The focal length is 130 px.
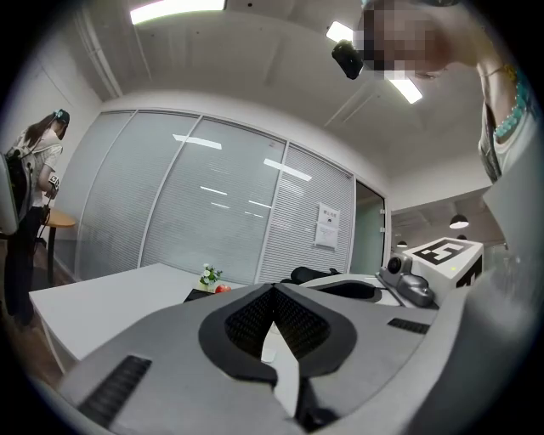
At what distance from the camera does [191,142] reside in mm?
1141

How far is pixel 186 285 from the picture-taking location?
0.699m

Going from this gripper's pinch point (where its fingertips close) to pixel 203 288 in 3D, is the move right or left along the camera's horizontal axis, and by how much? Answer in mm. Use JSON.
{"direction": "left", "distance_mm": 419}

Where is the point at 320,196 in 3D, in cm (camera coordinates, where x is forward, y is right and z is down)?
(147.8, 55.9, -27.2)

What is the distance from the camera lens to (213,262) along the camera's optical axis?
104.7 cm

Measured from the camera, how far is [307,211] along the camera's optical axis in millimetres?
1394

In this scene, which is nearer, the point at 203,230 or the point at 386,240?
the point at 203,230

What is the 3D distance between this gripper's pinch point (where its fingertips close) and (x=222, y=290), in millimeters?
545

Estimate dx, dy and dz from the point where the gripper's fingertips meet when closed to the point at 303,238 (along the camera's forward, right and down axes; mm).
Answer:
(1220, 314, 150)

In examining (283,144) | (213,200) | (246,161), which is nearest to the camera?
(213,200)

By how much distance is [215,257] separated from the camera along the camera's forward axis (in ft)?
3.476

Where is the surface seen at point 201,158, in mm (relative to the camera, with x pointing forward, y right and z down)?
(1152, -742, -631)

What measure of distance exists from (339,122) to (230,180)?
6.903 ft

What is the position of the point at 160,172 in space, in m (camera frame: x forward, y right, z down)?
(1.005, -1.147, -0.471)

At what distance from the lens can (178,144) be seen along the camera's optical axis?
1097mm

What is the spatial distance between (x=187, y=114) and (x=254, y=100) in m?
0.966

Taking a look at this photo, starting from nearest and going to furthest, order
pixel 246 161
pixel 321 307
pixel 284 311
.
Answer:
pixel 321 307, pixel 284 311, pixel 246 161

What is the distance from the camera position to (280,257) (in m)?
1.225

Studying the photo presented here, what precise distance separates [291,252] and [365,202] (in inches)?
82.41

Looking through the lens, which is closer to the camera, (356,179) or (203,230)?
(203,230)

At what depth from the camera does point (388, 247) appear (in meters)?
1.745

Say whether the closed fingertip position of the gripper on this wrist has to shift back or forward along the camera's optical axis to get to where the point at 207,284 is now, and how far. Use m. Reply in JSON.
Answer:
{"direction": "forward", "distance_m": 0.531}

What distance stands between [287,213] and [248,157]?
74.4 cm

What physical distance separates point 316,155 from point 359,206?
5.111ft

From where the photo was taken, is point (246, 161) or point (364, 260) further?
point (364, 260)

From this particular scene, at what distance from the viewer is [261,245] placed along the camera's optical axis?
46.91 inches

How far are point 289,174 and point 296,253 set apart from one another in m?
0.876
